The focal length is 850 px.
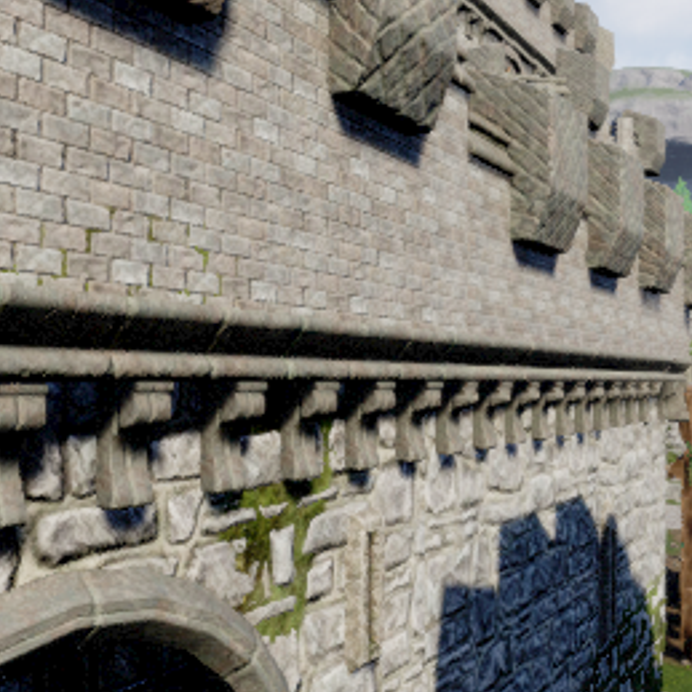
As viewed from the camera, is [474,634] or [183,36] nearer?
[183,36]

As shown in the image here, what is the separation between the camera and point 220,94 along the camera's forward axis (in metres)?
6.02

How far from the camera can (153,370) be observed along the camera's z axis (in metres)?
5.54

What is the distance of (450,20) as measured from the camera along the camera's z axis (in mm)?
7887

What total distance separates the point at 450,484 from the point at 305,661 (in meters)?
3.23

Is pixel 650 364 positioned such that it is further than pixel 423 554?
Yes

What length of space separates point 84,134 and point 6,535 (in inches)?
95.2

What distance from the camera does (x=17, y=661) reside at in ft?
16.2

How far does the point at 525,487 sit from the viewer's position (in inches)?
479

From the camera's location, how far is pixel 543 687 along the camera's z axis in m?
12.7

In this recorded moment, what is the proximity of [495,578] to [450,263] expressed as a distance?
464 centimetres

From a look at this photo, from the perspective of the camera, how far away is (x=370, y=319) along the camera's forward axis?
25.1ft

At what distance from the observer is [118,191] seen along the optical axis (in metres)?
5.23

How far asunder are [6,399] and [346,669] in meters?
4.83

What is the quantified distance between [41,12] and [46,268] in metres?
1.41

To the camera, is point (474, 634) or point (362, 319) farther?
point (474, 634)

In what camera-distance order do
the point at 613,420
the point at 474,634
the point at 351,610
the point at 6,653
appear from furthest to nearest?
the point at 613,420 > the point at 474,634 > the point at 351,610 > the point at 6,653

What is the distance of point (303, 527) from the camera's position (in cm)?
761

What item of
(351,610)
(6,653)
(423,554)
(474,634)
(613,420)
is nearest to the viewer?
(6,653)

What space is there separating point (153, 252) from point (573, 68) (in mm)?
23023

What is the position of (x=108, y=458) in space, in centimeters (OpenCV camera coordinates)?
(-156, 75, 562)

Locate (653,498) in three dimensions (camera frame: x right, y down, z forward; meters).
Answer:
(6.67, 3.33, 18.41)

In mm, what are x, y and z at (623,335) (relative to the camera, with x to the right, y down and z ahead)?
(4793, -164, 14706)
